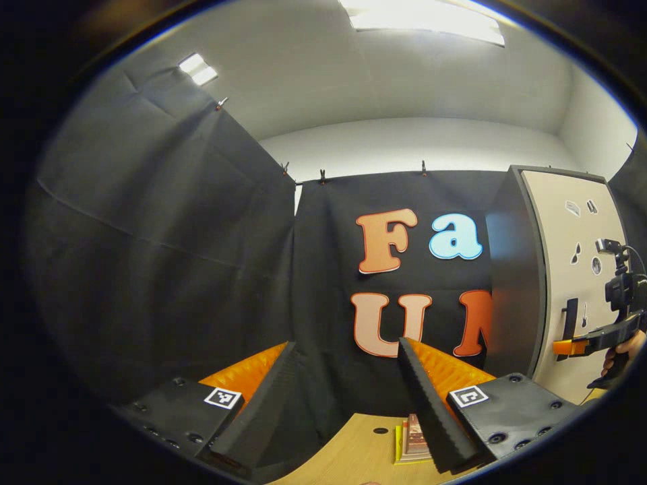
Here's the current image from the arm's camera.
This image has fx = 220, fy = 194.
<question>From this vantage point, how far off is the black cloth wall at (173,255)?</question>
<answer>48 centimetres</answer>
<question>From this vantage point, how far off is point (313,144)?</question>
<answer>208 centimetres</answer>
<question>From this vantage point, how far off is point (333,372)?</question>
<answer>78 centimetres</answer>
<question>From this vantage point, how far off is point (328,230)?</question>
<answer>101 centimetres</answer>
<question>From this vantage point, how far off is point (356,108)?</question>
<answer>185 centimetres</answer>
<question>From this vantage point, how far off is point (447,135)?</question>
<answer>156 centimetres</answer>
